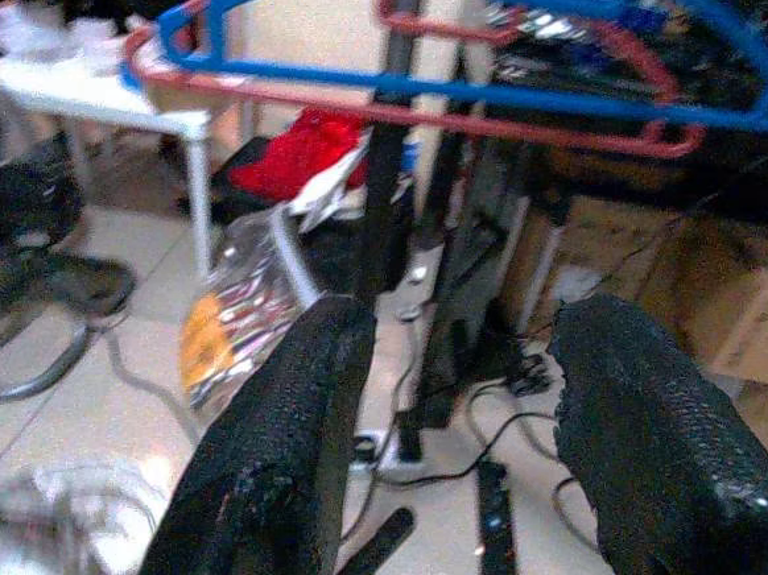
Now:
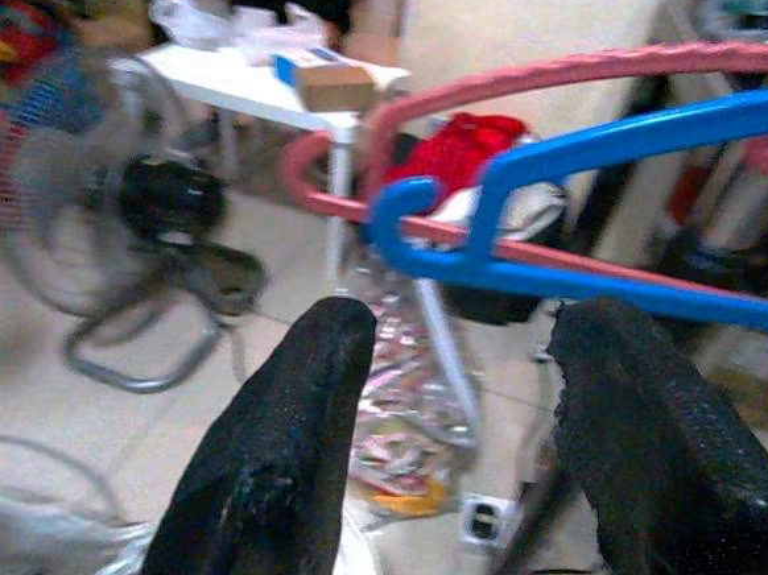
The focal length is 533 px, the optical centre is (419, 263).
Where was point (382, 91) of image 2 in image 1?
[230, 94]
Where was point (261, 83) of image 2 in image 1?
[108, 92]
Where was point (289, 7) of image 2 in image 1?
[130, 20]
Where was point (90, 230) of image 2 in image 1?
out of view
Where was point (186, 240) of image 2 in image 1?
[42, 241]
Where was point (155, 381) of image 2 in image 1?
[28, 385]
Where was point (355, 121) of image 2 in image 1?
[206, 118]
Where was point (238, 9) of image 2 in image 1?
[74, 21]
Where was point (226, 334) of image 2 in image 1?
[99, 336]
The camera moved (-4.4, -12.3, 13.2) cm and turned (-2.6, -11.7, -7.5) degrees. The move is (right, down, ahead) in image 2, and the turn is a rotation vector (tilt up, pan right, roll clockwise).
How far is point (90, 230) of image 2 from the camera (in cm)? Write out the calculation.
In image 1: out of view, so can't triangulate
Depth by eye ≈ 92.5 cm
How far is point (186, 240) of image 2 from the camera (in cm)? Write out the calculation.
In image 1: (42, 241)
Lens distortion: small
Corrected for the turn = (42, 241) rotated by (2.6, 11.7, 7.5) degrees = (192, 183)
Disparity in y = 183 - 240 = -57 px
Pixels from centre = 183 - 263 = -80 px
Depth = (focal length · move down - pixels from centre · move ahead) / disparity = (533 · (-12.3) - (-80) · 13.2) / (-57) = (-6555.9 - (-1056)) / (-57) = -5499.9 / (-57) = 96.5 cm
